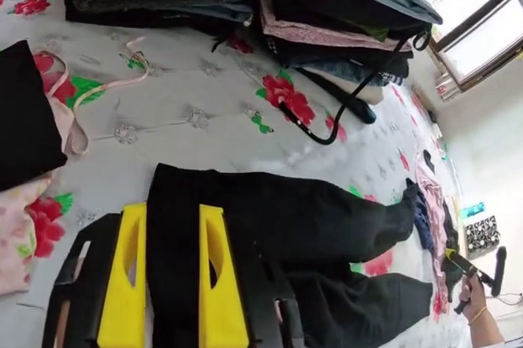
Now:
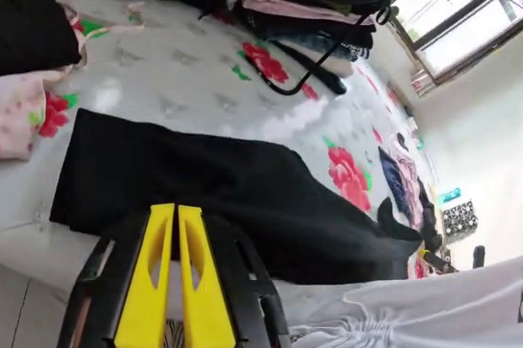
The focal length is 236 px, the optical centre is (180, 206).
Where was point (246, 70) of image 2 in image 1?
[268, 117]
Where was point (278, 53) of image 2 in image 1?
[303, 83]
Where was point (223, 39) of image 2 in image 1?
[241, 76]
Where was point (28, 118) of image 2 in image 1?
[18, 253]
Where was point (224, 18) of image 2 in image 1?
[241, 45]
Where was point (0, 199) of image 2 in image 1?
[9, 328]
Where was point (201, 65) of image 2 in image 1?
[217, 123]
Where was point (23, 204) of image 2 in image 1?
[32, 334]
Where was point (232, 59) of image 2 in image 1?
[252, 106]
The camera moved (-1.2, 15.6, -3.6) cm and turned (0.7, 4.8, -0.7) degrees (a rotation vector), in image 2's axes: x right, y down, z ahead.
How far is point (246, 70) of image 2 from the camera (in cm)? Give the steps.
Same point in image 1: (268, 117)
Lens distortion: too large to triangulate
Estimated depth ≈ 52.1 cm
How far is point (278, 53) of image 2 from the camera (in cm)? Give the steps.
Same point in image 1: (303, 83)
Lens distortion: too large to triangulate
Estimated depth ≈ 64.3 cm
